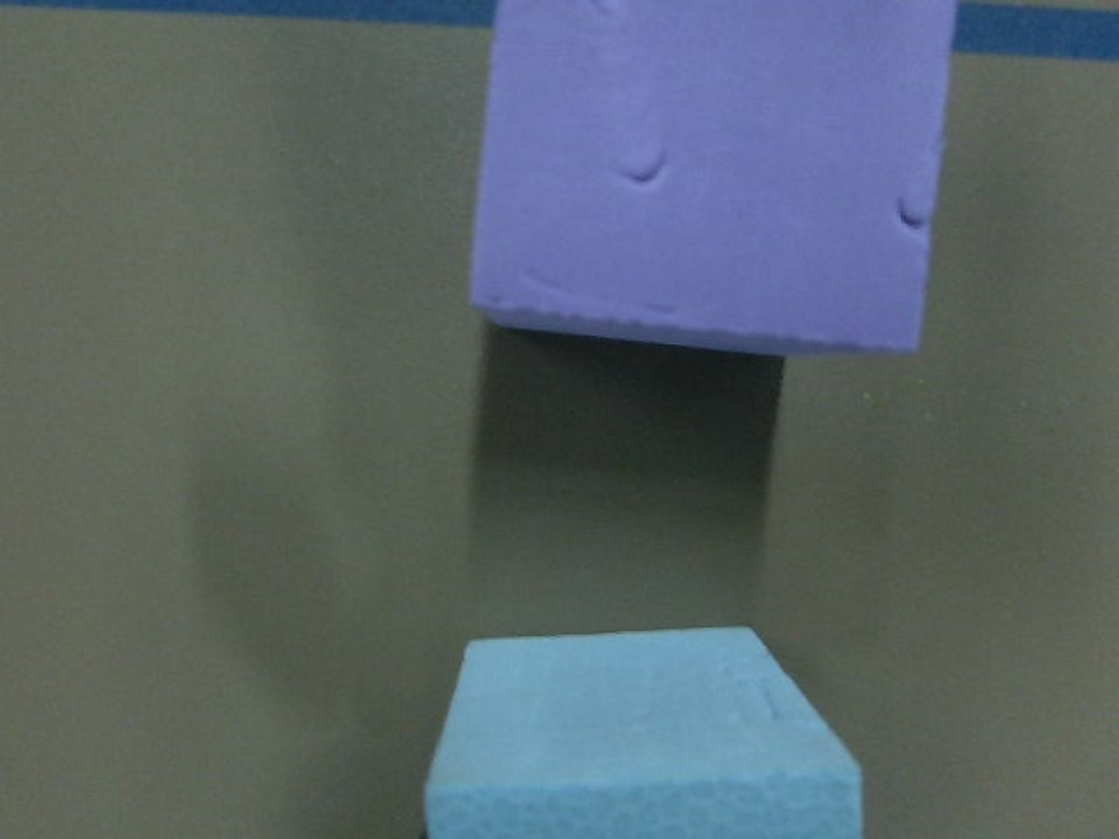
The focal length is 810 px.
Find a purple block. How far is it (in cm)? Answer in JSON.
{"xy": [708, 170], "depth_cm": 10.7}
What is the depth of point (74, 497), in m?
0.167
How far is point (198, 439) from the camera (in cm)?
16.7
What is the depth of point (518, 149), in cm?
10.6
